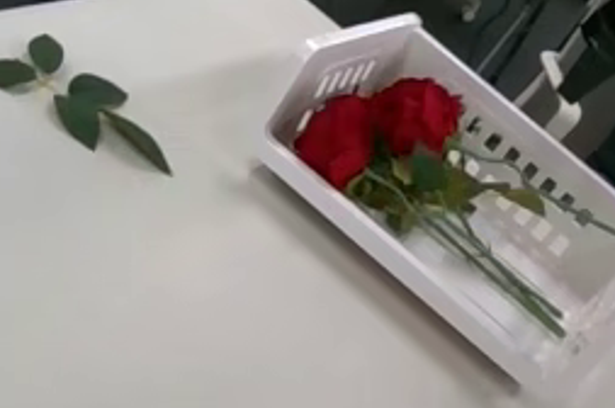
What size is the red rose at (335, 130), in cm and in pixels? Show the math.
Actual size: about 6.7 cm
Opposite edges: (316, 111), (368, 162)
Size in the image = sqrt((368 - 316)^2 + (162 - 111)^2) = 73 px
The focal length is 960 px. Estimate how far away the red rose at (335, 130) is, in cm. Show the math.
Depth = focal length * actual size / size in the image = 960 * 6.7 / 73 = 88.1 cm
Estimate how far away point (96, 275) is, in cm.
63.9
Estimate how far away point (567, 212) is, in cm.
101.0
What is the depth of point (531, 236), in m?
1.026
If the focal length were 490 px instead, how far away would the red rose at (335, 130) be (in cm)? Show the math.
Depth = focal length * actual size / size in the image = 490 * 6.7 / 73 = 45.0 cm
